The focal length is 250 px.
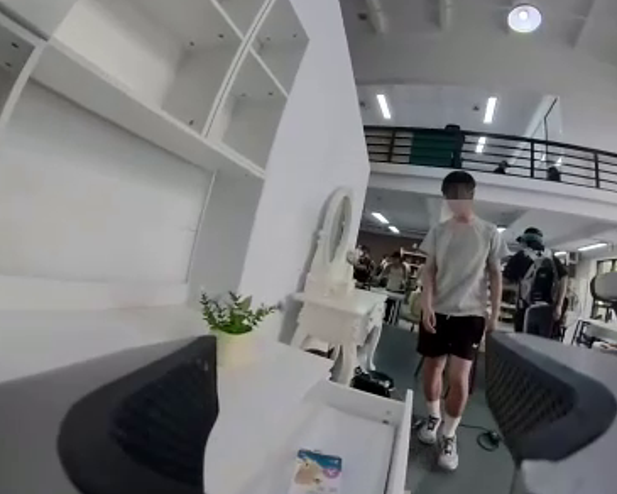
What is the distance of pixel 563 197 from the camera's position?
2854 mm

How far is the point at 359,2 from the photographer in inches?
146.76

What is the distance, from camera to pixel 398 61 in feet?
14.284

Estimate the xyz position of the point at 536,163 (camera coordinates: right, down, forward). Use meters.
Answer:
(4.333, -1.529, 3.509)

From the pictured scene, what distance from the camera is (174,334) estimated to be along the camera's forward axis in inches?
26.38

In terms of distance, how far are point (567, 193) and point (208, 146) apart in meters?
4.962

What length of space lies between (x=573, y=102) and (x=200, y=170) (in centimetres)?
635.2

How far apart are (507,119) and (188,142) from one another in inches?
274.93

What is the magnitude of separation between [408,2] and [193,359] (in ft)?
20.566

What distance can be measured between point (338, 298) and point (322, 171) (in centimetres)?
88.4

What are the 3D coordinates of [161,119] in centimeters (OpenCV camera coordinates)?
(-33.6, -27.0, 50.0)

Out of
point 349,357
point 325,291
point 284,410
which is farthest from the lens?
point 325,291

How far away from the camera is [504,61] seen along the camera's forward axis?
3.346m

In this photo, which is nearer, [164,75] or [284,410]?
[284,410]

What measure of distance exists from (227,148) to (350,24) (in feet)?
19.087

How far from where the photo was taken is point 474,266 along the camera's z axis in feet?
4.282

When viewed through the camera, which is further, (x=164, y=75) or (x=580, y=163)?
(x=580, y=163)

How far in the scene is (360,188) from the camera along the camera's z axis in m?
2.523

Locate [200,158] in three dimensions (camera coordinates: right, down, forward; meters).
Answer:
(-0.349, -0.271, 0.764)

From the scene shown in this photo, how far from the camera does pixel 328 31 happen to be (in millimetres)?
1348

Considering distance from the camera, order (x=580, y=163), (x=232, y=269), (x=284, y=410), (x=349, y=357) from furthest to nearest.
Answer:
1. (x=580, y=163)
2. (x=349, y=357)
3. (x=232, y=269)
4. (x=284, y=410)

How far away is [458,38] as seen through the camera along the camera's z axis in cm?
365.8
